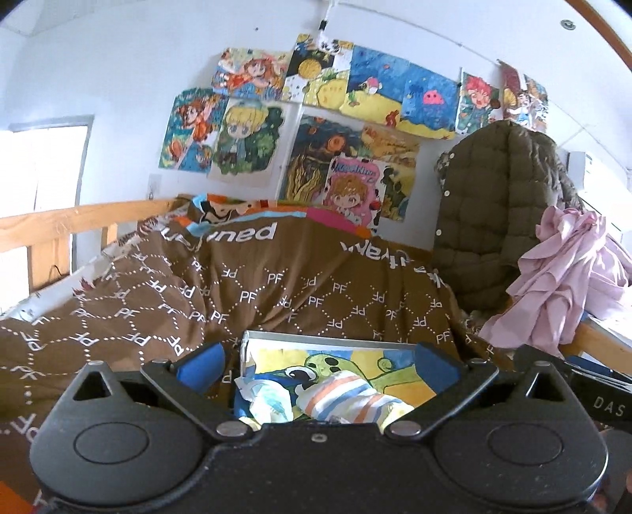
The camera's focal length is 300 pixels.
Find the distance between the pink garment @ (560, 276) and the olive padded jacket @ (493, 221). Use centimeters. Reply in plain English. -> Straight-line distance, the pink garment @ (560, 276) to the olive padded jacket @ (493, 221): 33.4 centimeters.
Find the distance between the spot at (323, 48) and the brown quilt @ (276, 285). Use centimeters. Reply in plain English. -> Straight-line distance, the spot at (323, 48) to the brown quilt @ (276, 285): 107.6 centimeters.
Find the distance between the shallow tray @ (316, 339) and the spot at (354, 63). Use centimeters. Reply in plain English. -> Straight-line distance, the shallow tray @ (316, 339) to the spot at (354, 63): 115.3 centimeters.
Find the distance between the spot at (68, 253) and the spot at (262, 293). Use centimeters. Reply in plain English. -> Straight-line distance, the spot at (68, 253) to the spot at (262, 293): 43.4 centimeters.
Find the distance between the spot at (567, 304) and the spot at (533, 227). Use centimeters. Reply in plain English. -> Straight-line distance, the spot at (567, 304) to the spot at (533, 227): 26.6 centimeters.
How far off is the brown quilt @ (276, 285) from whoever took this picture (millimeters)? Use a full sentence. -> The brown quilt @ (276, 285) is at a depth of 631 millimeters.
